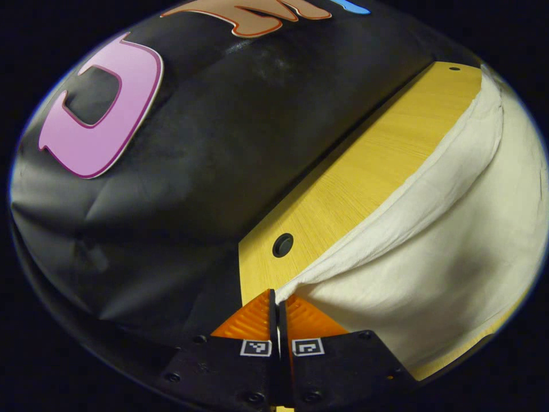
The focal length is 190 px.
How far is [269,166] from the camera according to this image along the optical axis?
339mm

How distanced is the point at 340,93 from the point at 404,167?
0.214 metres

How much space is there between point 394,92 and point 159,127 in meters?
0.553

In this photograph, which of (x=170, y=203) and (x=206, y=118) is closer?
(x=206, y=118)

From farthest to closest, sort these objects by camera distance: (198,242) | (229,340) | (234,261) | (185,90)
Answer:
(234,261) > (198,242) > (185,90) > (229,340)

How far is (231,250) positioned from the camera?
1.508 ft

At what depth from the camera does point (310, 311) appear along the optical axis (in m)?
0.093

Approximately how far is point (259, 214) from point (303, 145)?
0.202 metres

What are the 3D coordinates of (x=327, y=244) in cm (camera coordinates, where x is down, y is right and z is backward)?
(6.3, 7.7, -24.9)

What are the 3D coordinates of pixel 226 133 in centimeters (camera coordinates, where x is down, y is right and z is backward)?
(-13.3, -7.9, -26.9)

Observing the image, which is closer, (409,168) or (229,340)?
(229,340)

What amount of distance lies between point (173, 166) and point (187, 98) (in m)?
0.129

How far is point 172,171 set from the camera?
0.270 metres

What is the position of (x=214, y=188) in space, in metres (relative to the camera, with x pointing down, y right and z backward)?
(-0.037, -0.110, -0.322)

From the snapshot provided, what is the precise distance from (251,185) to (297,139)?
0.132 m

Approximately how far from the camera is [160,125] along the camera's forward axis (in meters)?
0.218

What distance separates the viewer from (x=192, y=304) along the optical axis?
0.411m

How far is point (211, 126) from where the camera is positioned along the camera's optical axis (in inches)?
9.94

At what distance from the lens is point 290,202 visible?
0.403 m

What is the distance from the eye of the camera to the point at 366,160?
0.299 m

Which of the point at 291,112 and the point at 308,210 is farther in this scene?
the point at 308,210

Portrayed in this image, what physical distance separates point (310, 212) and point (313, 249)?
0.088 meters

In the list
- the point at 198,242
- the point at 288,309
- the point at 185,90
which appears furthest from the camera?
the point at 198,242
